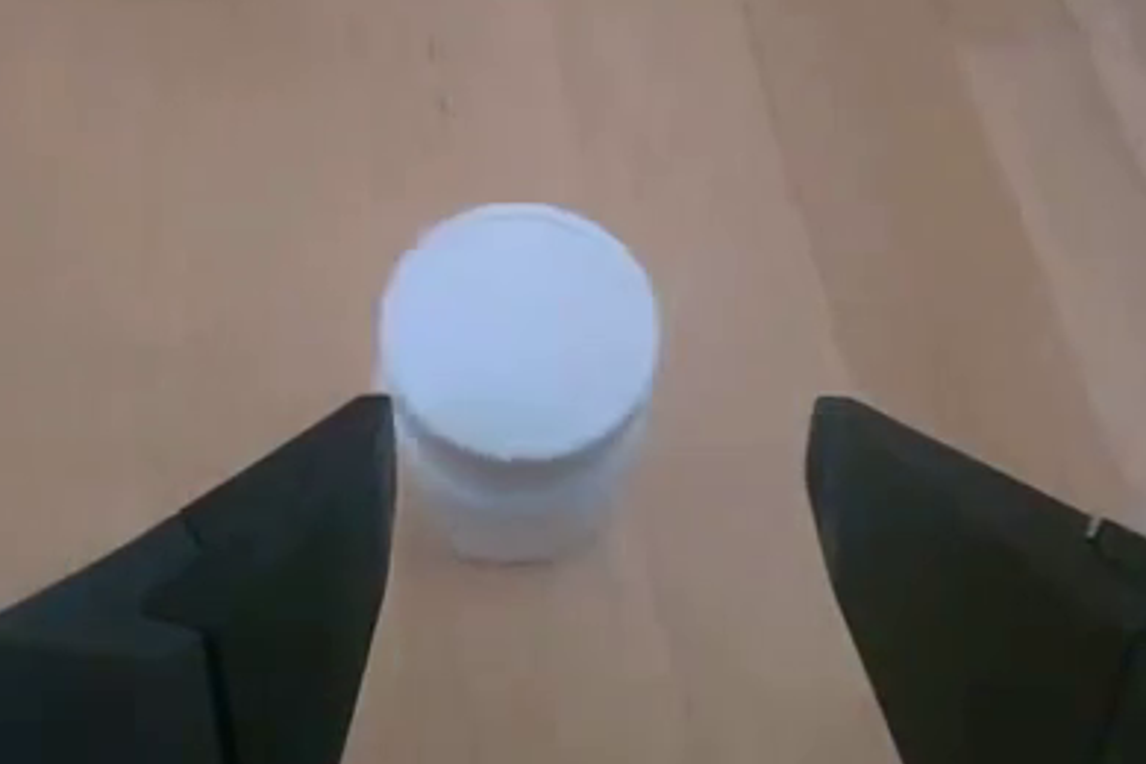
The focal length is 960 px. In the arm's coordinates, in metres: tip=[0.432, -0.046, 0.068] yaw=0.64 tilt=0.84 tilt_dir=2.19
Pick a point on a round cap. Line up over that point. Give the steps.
Round cap: at (521, 327)
Going straight down, the gripper lands at: (557, 597)
Gap right in the picture ≈ -0.009 m
Gap up in the picture ≈ 0.020 m
Picture right, in the arm's axes = (cos(yaw), sin(yaw)) = (cos(0.64), sin(0.64)) = (0.802, 0.597)
Picture up, in the arm's axes = (-sin(yaw), cos(yaw)) = (-0.597, 0.802)
Move = gap right × picture right + gap up × picture up = -0.009 × (0.802, 0.597) + 0.020 × (-0.597, 0.802) = (-0.019, 0.011) m
Goal = tip + move = (0.432, -0.046) + (-0.019, 0.011) = (0.413, -0.035) m
Distance to move = √((-0.019)² + 0.011²) = 0.022 m
Already lined up (within 0.02 m)? 0.022 ≥ 0.02, so no
